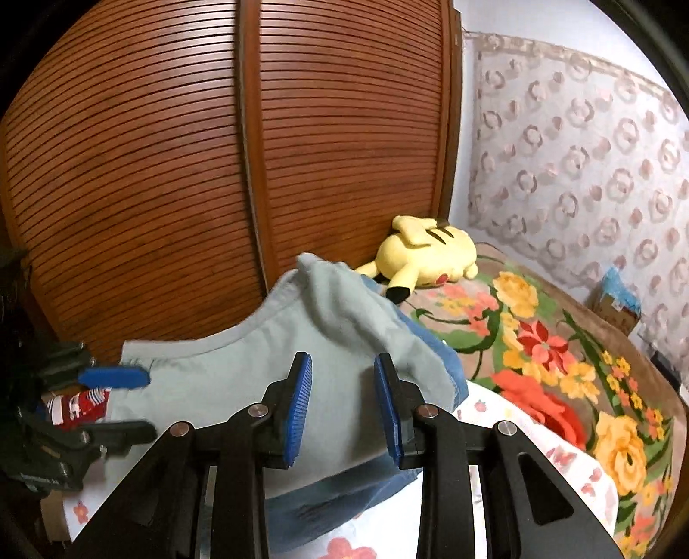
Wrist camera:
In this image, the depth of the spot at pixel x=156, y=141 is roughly 419mm.
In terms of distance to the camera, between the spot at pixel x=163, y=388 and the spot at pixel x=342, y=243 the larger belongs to the spot at pixel x=342, y=243.
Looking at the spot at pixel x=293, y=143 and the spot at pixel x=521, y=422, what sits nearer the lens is the spot at pixel x=521, y=422.
